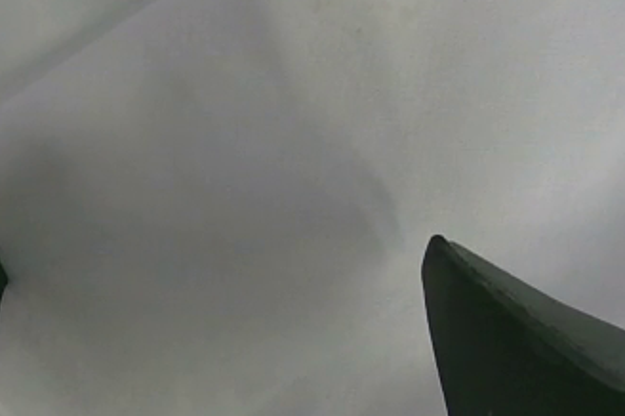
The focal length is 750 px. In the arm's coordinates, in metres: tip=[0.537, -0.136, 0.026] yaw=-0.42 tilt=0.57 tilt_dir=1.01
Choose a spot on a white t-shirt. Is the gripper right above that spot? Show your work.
White t-shirt: at (357, 86)
Where the gripper would land: (202, 239)
Offset right in the image ≈ 0.031 m
Offset up in the image ≈ 0.033 m
Image right, in the arm's axes = (cos(yaw), sin(yaw)) = (cos(-0.42), sin(-0.42)) = (0.913, -0.408)
Image up, in the arm's axes = (-sin(yaw), cos(yaw)) = (0.408, 0.913)
Move = offset right * image right + offset up * image up = 0.031 * (0.913, -0.408) + 0.033 * (0.408, 0.913) = (0.042, 0.017) m
New position = tip + move = (0.537, -0.136) + (0.042, 0.017) = (0.579, -0.119) m
Distance to move = sqrt(0.042^2 + 0.017^2) = 0.045 m
Lined up (within 0.02 m)? 0.045 >= 0.02, so no
